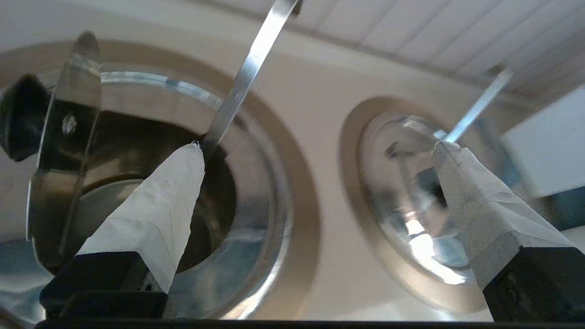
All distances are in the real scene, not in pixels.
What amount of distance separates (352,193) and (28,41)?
0.346 metres

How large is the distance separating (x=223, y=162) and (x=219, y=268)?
10.5 centimetres

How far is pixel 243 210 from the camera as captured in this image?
285mm

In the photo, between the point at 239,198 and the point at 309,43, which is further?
the point at 309,43

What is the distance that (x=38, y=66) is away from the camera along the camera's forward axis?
0.245m

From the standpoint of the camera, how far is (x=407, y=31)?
1.503 ft

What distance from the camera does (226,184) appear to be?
29.0cm

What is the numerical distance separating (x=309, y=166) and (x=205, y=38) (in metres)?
0.200

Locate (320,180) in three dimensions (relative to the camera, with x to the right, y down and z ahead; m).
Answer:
(0.031, 0.013, 0.342)

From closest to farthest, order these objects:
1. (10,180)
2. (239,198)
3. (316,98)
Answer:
1. (10,180)
2. (239,198)
3. (316,98)

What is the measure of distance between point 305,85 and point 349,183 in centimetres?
14.8

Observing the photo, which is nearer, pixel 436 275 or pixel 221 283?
pixel 221 283

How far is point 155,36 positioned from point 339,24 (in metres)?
0.244

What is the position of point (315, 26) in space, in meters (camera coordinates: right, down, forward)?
(0.030, -0.199, 0.415)

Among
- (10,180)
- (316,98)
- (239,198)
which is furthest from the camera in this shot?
(316,98)

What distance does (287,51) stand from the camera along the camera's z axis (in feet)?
1.369

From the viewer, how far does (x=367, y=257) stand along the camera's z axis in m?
0.320

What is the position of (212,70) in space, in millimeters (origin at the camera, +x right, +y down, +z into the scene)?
(-93, -112, 338)

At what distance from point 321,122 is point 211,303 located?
0.813 ft

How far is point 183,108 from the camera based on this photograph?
0.968 feet

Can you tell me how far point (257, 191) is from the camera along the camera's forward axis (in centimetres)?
30.0

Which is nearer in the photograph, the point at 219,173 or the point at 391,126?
the point at 219,173

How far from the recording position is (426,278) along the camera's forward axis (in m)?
0.333
